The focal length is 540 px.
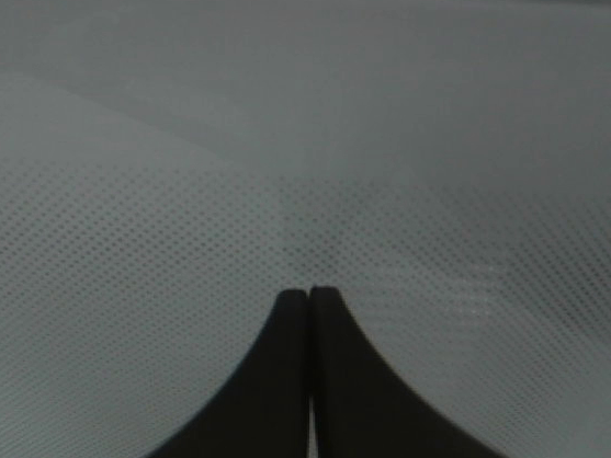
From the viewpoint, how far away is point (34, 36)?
0.163 meters

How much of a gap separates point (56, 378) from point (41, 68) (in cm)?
12.9

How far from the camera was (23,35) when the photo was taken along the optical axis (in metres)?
0.163

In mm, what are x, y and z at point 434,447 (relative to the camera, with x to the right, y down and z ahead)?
(15, 25, 65)

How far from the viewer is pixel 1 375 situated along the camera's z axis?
226mm

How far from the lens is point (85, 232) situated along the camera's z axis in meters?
0.193

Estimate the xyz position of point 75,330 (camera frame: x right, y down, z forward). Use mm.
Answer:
(-89, 39, 215)

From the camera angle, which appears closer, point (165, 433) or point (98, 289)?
point (98, 289)

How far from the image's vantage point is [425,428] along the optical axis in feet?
0.228

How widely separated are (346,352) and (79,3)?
134 mm

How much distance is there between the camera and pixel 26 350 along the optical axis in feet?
0.720

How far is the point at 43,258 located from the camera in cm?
19.7

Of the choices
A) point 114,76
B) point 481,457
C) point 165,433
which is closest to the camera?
point 481,457

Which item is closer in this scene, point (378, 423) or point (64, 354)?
point (378, 423)

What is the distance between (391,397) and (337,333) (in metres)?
0.021

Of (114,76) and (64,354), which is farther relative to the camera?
(64,354)

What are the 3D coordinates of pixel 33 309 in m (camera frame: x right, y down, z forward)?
(-0.102, 0.030, 0.209)

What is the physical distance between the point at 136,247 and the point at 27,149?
48mm

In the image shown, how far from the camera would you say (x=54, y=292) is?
205 mm

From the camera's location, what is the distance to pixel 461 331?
20.4 centimetres

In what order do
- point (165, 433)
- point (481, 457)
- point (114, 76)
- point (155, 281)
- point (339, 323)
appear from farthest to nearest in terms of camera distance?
point (165, 433) → point (155, 281) → point (114, 76) → point (339, 323) → point (481, 457)

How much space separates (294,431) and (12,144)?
0.152 metres

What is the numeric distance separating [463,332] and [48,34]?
0.566ft
